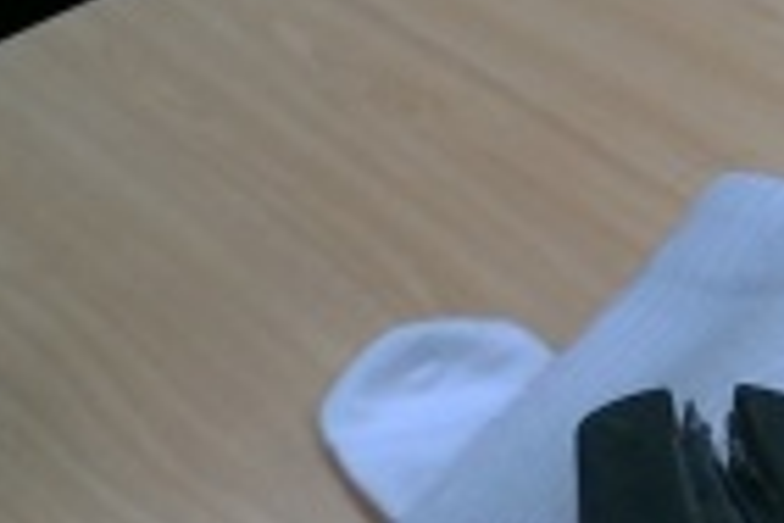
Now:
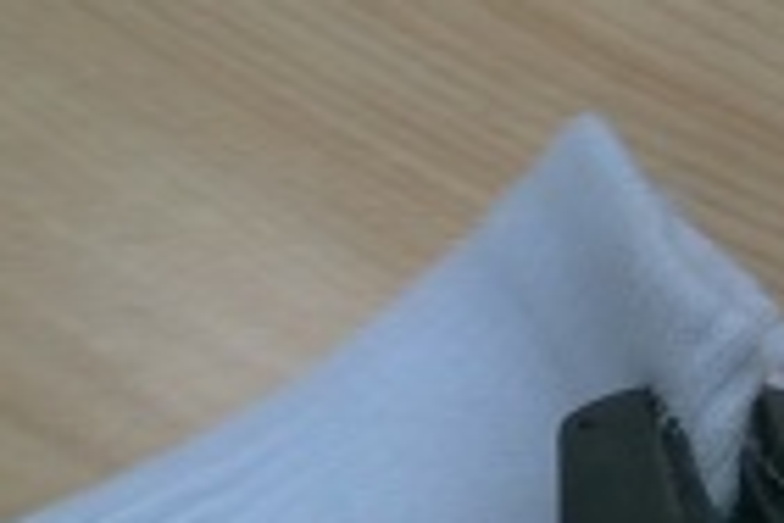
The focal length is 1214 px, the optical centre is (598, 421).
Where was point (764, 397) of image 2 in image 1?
on the gripper
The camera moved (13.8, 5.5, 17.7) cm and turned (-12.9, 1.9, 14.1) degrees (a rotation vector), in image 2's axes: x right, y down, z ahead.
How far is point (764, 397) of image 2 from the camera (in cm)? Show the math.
In image 1: it moves with the camera, so can't triangulate
Estimated depth ≈ 10.4 cm
